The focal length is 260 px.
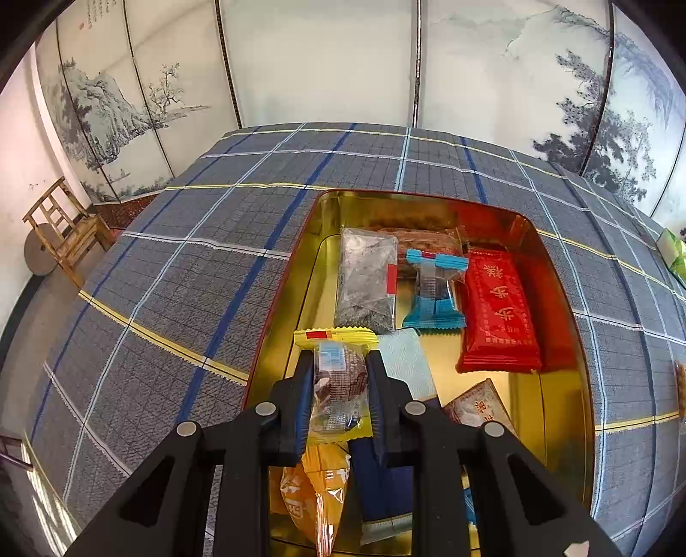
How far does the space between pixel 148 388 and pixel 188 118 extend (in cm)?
92.5

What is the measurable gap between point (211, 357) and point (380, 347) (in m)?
0.117

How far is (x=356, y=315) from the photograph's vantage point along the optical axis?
6.03 inches

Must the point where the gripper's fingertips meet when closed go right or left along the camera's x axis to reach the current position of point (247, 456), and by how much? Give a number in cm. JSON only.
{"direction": "left", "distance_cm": 2.4}

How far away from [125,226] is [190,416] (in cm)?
174.5

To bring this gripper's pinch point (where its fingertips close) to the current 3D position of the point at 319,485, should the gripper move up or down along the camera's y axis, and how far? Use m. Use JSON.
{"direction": "down", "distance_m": 0.049}

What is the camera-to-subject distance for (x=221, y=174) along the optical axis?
13.47 inches

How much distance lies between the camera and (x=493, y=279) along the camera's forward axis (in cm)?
18.1

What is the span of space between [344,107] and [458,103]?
0.284 m

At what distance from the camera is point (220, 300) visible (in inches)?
7.79

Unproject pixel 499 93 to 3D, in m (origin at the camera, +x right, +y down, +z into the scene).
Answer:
(0.369, -0.462, 0.402)

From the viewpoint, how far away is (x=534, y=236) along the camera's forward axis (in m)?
0.163

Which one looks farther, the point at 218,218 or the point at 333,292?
the point at 218,218

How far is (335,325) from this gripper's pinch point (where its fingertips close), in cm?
2.9

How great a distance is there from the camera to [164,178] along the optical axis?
3.093 feet

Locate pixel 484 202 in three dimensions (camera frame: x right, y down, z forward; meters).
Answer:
(0.169, -0.104, 0.267)

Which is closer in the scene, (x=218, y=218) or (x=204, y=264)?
(x=204, y=264)

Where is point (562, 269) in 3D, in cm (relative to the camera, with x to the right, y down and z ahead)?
(23.0, -2.2, 20.3)

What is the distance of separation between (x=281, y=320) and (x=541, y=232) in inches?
11.59

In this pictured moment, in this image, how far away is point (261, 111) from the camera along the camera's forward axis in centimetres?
59.3

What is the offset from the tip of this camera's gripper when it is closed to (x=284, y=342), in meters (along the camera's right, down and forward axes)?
(-0.033, -0.005, 0.019)

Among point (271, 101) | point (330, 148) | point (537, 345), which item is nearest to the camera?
point (537, 345)

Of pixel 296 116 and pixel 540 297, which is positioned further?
pixel 296 116

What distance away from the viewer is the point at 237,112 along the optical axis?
59.9 cm

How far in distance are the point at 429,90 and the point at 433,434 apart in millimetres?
674

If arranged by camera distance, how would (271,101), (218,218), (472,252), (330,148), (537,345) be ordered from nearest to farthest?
(537,345)
(472,252)
(218,218)
(330,148)
(271,101)

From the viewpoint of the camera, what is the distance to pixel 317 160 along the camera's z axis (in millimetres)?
338
